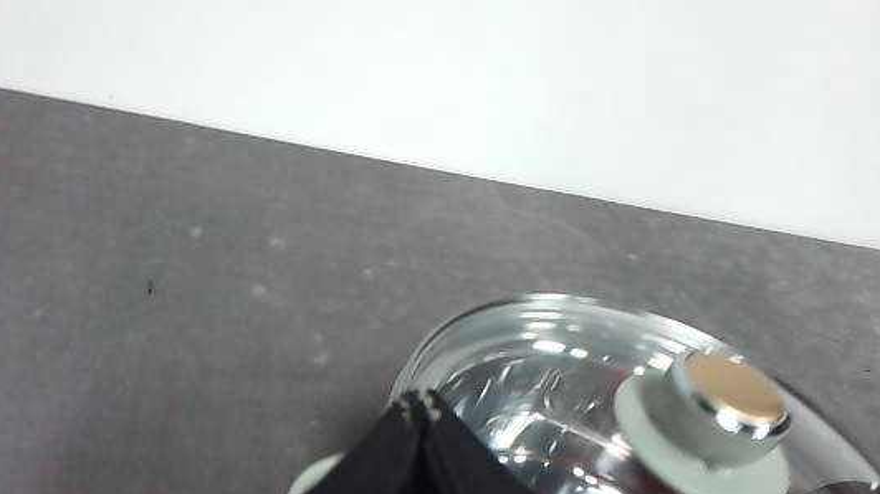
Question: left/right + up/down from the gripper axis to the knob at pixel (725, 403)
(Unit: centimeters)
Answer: right 10.8 / down 7.0

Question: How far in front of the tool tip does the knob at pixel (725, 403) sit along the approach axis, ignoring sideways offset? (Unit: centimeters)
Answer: 13.0

